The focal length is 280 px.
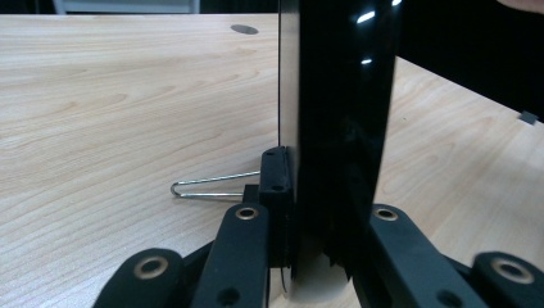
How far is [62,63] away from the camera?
11.46 inches

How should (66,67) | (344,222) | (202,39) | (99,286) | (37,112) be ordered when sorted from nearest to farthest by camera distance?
(344,222)
(99,286)
(37,112)
(66,67)
(202,39)

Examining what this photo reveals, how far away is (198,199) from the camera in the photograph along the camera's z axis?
0.628 feet

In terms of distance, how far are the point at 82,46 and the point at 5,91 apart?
4.62 inches

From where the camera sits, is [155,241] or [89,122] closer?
[155,241]

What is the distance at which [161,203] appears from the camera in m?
0.183

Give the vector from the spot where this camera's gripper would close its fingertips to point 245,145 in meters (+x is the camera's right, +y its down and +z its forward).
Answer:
(-0.033, -0.015, 0.133)

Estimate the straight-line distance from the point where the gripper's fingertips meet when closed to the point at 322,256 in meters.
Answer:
0.049

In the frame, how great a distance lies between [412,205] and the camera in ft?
0.750

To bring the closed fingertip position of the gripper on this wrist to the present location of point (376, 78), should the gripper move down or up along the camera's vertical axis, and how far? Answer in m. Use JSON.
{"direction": "up", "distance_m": 0.021}

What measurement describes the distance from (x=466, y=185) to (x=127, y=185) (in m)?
0.295

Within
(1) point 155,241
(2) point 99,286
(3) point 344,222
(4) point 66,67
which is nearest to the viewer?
(3) point 344,222

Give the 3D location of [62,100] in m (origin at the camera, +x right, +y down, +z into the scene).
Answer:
(-0.185, -0.047, 0.243)

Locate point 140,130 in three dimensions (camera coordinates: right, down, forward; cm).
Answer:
(-11.1, -2.0, 23.4)

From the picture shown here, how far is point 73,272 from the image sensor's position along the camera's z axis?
141mm

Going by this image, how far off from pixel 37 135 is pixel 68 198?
0.238 ft

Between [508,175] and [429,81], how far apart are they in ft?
0.782

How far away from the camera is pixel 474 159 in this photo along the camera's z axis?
305mm

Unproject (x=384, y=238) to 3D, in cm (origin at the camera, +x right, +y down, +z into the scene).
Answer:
(2.6, 2.0, 6.5)

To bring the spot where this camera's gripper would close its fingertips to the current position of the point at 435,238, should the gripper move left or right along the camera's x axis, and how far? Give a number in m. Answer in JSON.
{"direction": "right", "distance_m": 0.112}

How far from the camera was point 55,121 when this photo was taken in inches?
8.76

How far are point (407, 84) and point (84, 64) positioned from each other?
0.446 metres

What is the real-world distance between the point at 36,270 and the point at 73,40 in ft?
0.996

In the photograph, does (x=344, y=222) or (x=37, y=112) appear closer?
(x=344, y=222)

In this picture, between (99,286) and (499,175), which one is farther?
(499,175)

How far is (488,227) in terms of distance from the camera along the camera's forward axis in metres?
0.226

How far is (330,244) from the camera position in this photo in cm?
6.6
